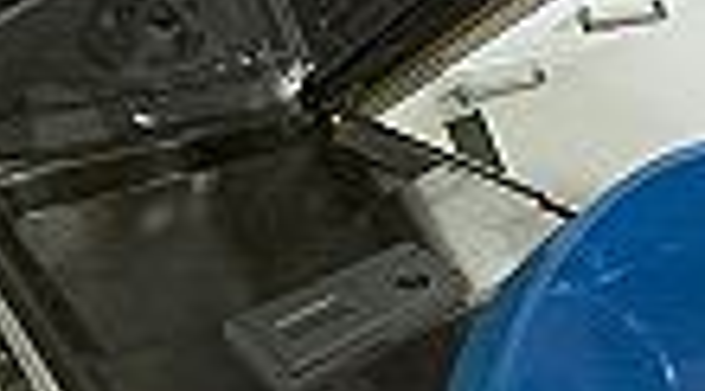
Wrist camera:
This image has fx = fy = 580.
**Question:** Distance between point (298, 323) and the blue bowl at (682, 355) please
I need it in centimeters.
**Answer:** 29.3 cm

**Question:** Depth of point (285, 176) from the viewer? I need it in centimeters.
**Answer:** 75.1 cm

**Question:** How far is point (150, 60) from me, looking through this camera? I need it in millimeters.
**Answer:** 867 mm

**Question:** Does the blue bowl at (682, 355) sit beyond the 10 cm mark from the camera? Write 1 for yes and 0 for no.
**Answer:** 1

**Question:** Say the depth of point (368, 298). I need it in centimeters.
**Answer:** 48.8 cm

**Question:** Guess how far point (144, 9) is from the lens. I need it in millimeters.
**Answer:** 886 mm

